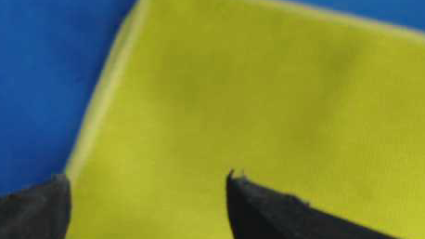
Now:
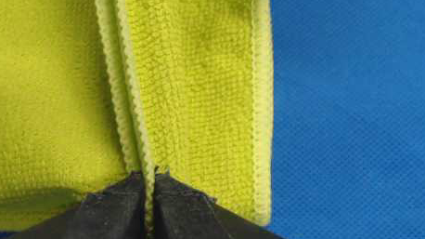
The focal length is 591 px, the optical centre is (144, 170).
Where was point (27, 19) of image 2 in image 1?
out of view
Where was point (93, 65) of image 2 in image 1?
out of view
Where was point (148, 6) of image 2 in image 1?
out of view
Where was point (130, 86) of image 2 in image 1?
out of view
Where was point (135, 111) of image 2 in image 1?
out of view
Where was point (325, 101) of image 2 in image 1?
out of view
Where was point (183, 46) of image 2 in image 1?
out of view
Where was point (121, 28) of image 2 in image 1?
out of view
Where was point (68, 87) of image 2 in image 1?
out of view
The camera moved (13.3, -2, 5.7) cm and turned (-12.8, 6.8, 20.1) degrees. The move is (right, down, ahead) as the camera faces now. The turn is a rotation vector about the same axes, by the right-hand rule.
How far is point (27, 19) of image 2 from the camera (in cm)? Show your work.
In image 1: out of view, so can't triangulate
Depth ≈ 16.7 cm
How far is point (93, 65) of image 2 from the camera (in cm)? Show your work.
In image 1: out of view, so can't triangulate
Depth ≈ 16.2 cm
